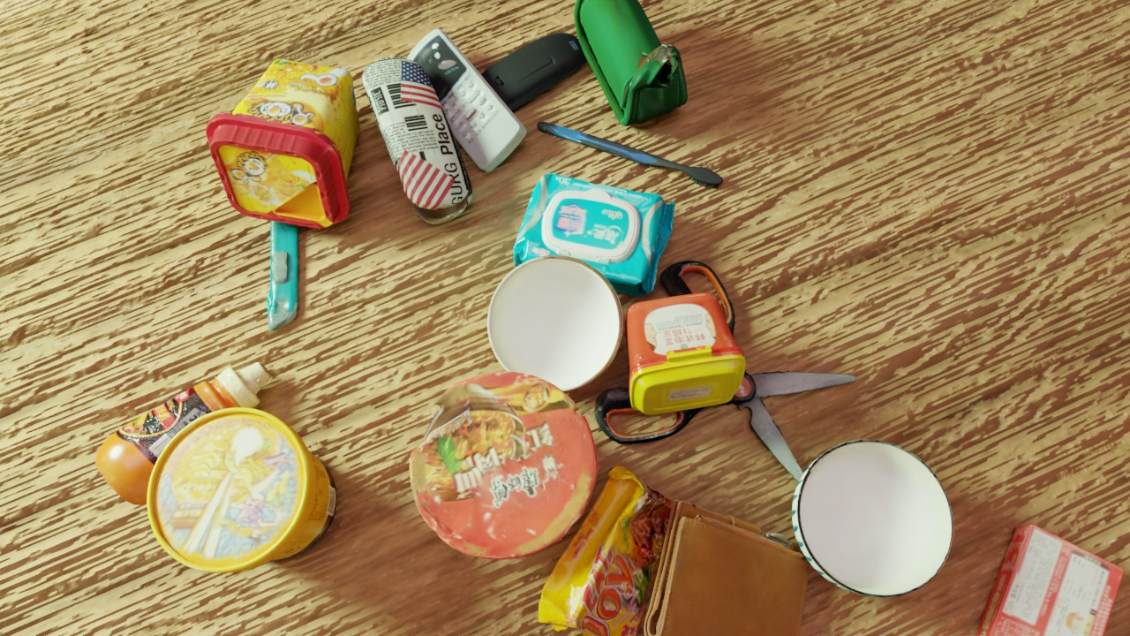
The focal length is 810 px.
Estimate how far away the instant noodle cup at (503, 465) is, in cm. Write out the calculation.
Endpoints: (409, 465), (598, 465)
Real span ~ 14.8 cm
Span in pixels = 598 - 409 = 189 px
Depth = focal length * real span / span in pixels = 810 * 14.8 / 189 = 63.4 cm
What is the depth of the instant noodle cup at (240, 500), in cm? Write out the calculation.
Endpoints: (146, 493), (336, 491)
Real span ~ 14.9 cm
Span in pixels = sqrt((336 - 146)**2 + (493 - 491)**2) = 190 px
Depth = focal length * real span / span in pixels = 810 * 14.9 / 190 = 63.5 cm
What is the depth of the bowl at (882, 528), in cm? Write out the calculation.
Endpoints: (791, 518), (952, 518)
Real span ~ 12.6 cm
Span in pixels = 952 - 791 = 161 px
Depth = focal length * real span / span in pixels = 810 * 12.6 / 161 = 63.4 cm
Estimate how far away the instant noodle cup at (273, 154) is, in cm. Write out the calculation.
Endpoints: (282, 59), (282, 223)
Real span ~ 15.0 cm
Span in pixels = 223 - 59 = 164 px
Depth = focal length * real span / span in pixels = 810 * 15.0 / 164 = 74.1 cm
